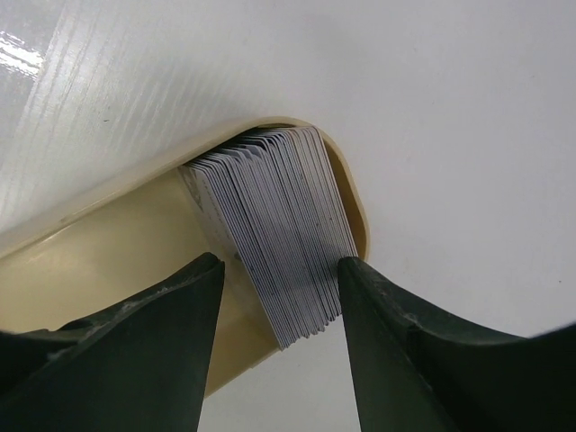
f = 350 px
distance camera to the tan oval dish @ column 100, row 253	15.8 cm
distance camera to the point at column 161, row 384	7.5 cm
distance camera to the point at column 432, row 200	25.6 cm
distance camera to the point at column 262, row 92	17.7 cm
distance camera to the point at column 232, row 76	16.9 cm
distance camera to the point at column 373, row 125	21.1 cm
